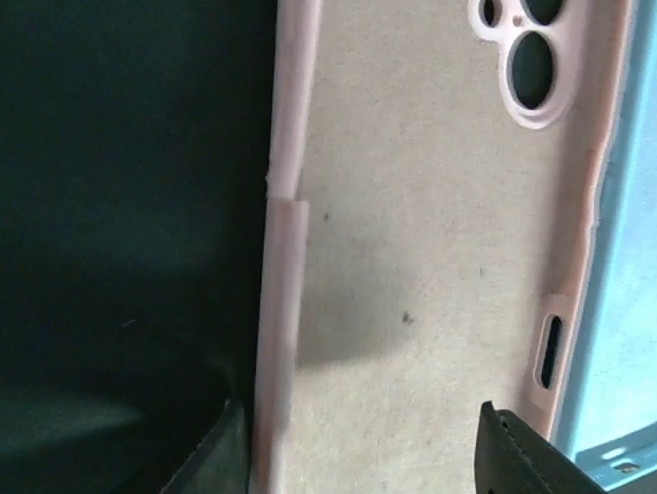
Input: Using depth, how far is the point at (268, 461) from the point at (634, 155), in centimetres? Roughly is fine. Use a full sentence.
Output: Measured point to point, the point at (268, 461) and the point at (634, 155) are 10 cm apart.
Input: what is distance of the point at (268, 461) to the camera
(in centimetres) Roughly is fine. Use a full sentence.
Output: The point at (268, 461) sits 9 cm from the camera.
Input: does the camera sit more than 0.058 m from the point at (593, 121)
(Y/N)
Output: Y
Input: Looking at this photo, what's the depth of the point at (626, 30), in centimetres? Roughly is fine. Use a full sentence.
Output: The distance between the lens and the point at (626, 30) is 11 cm.
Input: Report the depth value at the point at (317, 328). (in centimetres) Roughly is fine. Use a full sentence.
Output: From the lens, the point at (317, 328) is about 10 cm away.
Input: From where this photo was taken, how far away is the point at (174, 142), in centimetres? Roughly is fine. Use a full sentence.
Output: The point at (174, 142) lies at roughly 8 cm from the camera.
